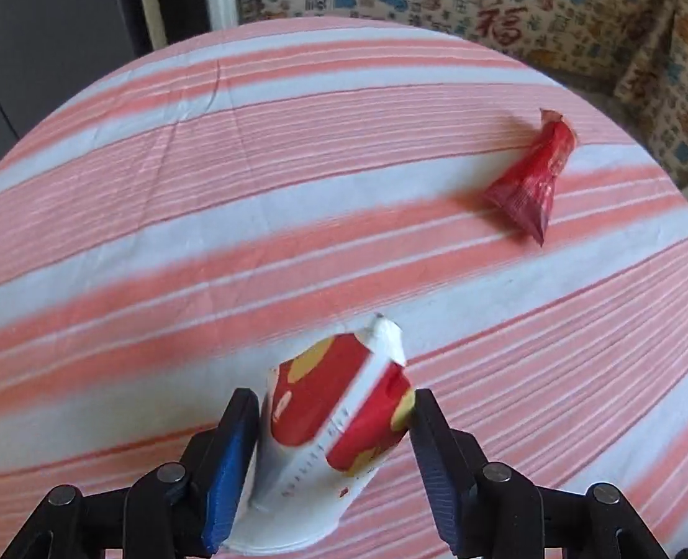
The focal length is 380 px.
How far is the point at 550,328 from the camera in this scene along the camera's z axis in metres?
0.171

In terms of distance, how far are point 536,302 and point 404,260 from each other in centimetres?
7.4

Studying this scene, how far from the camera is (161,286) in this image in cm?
13.9

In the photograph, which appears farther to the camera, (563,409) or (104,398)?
(563,409)

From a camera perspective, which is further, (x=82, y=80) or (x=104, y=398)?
(x=82, y=80)

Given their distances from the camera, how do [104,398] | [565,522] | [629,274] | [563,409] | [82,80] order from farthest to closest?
[82,80] → [629,274] → [563,409] → [104,398] → [565,522]

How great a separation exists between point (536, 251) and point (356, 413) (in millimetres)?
150

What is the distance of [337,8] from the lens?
58.6 cm

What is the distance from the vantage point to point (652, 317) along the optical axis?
0.179 m

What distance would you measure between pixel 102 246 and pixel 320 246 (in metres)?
0.099

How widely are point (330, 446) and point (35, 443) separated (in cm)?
11.4

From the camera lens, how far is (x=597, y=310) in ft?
0.586

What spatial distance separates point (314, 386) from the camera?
10.2cm

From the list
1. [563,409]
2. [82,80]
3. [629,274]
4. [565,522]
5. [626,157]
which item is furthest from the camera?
[82,80]

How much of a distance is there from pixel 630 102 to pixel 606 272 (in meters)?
0.809

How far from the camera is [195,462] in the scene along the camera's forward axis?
78 mm

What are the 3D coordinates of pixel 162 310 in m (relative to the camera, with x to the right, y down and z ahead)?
(-0.069, 0.011, 0.133)

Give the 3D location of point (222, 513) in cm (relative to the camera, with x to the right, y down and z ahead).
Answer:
(-2.7, 5.3, 7.1)

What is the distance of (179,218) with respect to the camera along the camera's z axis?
0.516ft

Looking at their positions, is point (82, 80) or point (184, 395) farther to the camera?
point (82, 80)

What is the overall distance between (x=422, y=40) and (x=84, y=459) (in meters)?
0.366

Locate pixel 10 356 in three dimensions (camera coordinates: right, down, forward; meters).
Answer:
(-0.142, 0.031, 0.112)

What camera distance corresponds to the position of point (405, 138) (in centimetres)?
21.1
